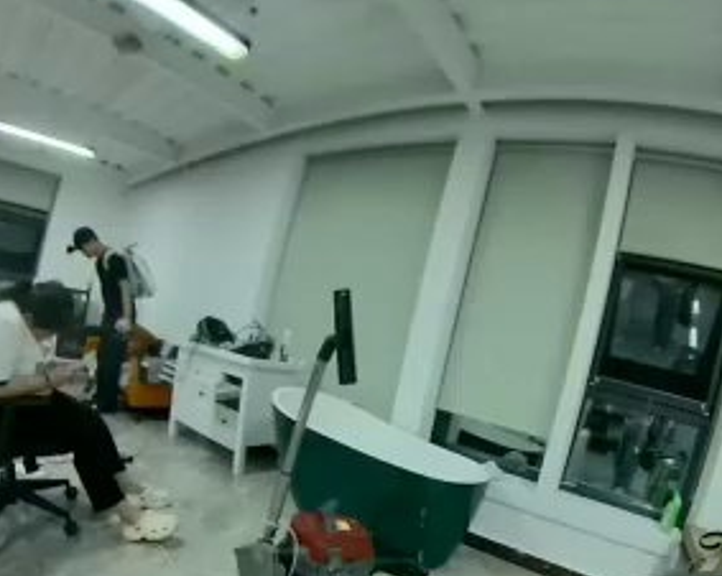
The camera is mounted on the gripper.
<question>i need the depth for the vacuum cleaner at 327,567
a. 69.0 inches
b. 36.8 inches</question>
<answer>b.</answer>
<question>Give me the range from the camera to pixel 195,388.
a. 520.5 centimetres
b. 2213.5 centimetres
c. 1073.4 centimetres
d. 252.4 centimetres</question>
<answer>d.</answer>
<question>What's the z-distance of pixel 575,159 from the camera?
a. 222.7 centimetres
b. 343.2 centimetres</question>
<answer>a.</answer>
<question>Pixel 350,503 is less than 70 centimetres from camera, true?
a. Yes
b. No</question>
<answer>b.</answer>
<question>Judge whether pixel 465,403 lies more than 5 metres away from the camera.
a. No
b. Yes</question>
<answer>a.</answer>
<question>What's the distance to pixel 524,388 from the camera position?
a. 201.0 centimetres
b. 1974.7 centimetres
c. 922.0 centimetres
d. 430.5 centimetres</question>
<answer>a.</answer>
